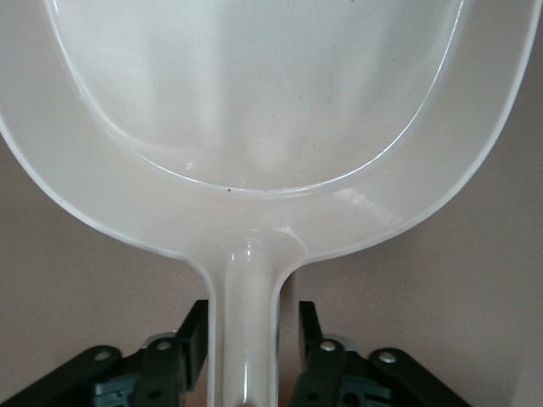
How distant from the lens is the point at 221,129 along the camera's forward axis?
17.2cm

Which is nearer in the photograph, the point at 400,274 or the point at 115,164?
the point at 115,164

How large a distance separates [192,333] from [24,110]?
0.113 meters

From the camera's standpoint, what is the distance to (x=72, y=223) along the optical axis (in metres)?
0.198

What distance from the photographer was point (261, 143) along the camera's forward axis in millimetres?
174

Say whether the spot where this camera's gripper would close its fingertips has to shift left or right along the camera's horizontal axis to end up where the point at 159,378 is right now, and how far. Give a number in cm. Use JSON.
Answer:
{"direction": "left", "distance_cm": 2.2}

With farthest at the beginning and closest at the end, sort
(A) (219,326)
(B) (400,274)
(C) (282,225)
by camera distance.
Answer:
(B) (400,274)
(C) (282,225)
(A) (219,326)

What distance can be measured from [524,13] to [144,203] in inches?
6.80

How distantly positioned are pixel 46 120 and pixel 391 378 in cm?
16.5

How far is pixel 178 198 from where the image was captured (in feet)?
0.537

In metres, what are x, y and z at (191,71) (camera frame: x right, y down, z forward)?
(-0.041, -0.068, 0.164)

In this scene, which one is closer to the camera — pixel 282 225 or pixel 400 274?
pixel 282 225

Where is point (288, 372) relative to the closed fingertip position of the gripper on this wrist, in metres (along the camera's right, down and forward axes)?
(0.020, 0.055, 0.068)

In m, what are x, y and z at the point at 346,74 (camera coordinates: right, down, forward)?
(0.036, -0.066, 0.164)

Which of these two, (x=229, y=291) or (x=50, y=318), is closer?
(x=229, y=291)

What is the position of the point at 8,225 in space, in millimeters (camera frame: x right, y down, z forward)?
(-162, 11, 199)

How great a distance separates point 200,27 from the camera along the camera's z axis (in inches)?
6.20

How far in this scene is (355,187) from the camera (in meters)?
0.168

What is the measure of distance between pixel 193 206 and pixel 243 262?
1.72 inches

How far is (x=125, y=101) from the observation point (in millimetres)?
167

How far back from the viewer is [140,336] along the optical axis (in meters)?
0.223

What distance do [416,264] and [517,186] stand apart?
73 millimetres

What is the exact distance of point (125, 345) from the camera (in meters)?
0.226

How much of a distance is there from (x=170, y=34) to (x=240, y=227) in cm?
10.0

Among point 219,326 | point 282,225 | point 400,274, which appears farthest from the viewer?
point 400,274

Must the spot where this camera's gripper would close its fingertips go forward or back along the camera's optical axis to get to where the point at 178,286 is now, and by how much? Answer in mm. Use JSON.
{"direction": "forward", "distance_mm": 47}

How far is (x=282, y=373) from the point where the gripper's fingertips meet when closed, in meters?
0.089
